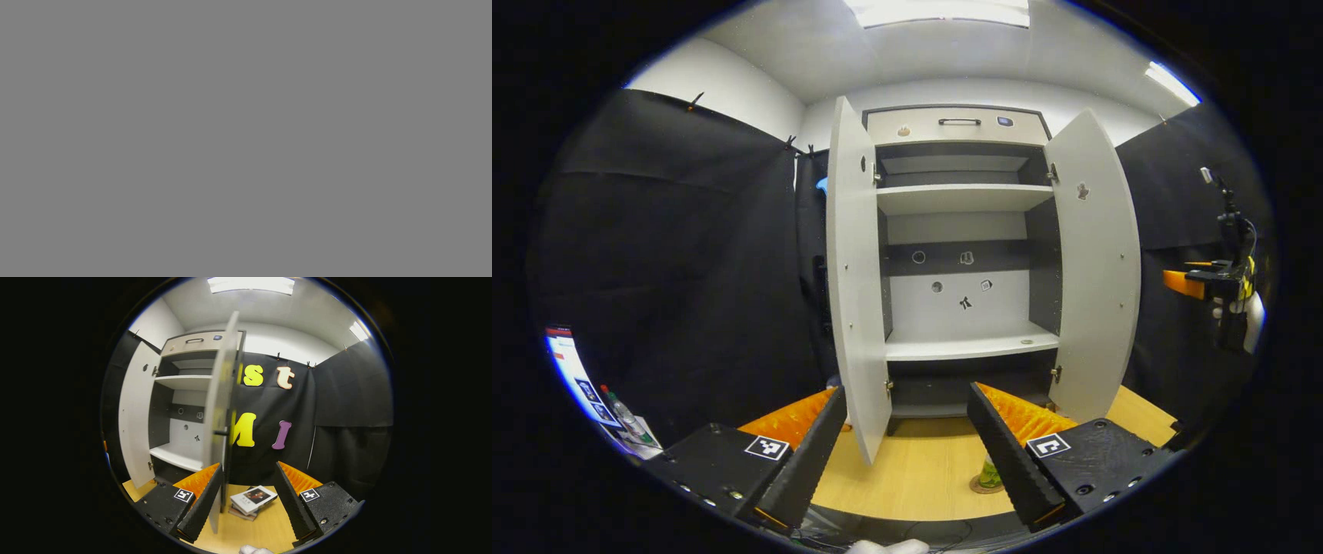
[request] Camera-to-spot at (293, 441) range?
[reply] around 0.992m
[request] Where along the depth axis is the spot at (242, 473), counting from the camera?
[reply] around 1.000m
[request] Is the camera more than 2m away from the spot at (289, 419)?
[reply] no
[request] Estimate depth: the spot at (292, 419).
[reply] around 0.980m
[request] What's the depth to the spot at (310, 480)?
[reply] around 0.088m
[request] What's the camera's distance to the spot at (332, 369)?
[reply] around 0.689m
